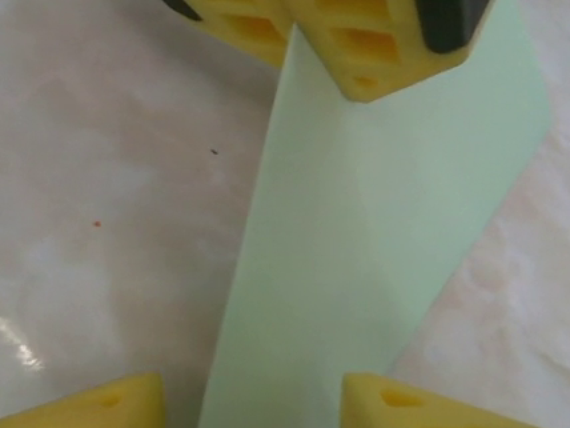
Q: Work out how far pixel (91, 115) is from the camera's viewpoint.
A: 12 cm
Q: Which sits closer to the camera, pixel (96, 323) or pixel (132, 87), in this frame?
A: Pixel (96, 323)
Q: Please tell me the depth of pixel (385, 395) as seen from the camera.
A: 8 cm
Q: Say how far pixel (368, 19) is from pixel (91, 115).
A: 7 cm
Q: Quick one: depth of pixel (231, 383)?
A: 10 cm
